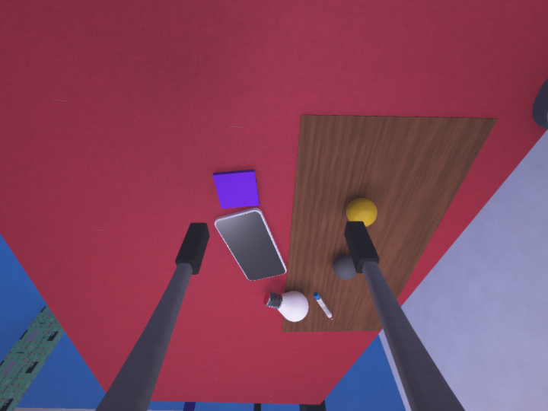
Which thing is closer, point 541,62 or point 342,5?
point 342,5

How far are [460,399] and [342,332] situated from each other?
48.5cm

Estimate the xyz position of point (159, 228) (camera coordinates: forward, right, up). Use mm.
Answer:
(378, -173, -35)

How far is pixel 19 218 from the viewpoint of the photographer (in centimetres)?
35.9

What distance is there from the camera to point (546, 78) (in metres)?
0.265

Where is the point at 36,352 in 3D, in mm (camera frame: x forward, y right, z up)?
(1770, -1683, -1040)

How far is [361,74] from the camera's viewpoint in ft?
0.850

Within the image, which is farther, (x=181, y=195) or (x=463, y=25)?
(x=181, y=195)

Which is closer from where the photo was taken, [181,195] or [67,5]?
[67,5]

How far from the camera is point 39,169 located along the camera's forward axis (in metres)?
0.314

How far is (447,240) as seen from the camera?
0.409 m

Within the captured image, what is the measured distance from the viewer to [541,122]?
284 millimetres

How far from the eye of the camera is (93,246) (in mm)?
396

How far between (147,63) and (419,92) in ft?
0.937

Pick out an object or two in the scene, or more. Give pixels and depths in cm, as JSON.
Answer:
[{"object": "pen", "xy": [323, 304], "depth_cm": 49.2}, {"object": "tile", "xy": [237, 188], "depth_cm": 33.0}, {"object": "bulb", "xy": [288, 304], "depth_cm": 43.9}, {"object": "ball", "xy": [361, 211], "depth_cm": 32.2}, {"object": "phone", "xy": [251, 243], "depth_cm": 39.0}]

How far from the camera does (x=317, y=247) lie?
40.9 cm

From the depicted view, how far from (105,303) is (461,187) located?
25.43 inches

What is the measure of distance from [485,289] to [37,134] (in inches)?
39.23
